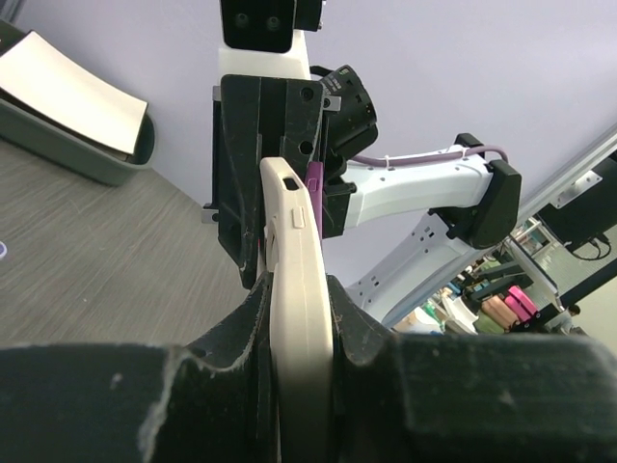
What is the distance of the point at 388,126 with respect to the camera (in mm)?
771

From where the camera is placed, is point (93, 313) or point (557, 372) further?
point (93, 313)

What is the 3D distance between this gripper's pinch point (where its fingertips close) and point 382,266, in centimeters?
42.2

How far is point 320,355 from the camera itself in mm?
88

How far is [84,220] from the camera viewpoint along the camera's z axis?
0.529 m

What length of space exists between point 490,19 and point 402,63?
0.171 m

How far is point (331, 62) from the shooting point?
0.719 m

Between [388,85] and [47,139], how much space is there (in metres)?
0.584

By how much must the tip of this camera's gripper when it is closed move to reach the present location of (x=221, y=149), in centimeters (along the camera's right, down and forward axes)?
(-5.2, -7.1, 8.7)

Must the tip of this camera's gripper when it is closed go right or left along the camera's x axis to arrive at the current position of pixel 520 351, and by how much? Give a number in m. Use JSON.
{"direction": "right", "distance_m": 0.022}

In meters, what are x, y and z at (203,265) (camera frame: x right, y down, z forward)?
(-0.183, 0.056, 0.656)

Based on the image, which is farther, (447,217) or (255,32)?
(447,217)

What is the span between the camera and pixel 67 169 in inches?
22.70

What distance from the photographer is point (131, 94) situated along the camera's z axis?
2.475 ft

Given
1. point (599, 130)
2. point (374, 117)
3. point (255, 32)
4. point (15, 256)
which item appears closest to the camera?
point (255, 32)

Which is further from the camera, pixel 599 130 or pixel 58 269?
pixel 599 130

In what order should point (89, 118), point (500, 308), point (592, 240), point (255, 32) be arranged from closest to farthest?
point (255, 32), point (89, 118), point (592, 240), point (500, 308)

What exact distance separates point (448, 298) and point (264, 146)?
1472mm

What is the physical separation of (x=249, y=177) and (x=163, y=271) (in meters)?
0.425

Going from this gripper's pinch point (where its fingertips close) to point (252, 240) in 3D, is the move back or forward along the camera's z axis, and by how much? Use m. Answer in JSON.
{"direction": "forward", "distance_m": 0.033}

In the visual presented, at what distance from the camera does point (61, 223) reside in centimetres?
49.7

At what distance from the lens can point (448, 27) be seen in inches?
27.24

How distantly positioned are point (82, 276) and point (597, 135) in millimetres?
964

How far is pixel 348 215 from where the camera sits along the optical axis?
37.6 centimetres

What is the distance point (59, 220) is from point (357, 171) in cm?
39.9

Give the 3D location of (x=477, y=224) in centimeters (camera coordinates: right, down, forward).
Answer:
(20.7, -1.1, 46.3)

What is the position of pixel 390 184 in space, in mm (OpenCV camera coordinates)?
(83, -50, 386)
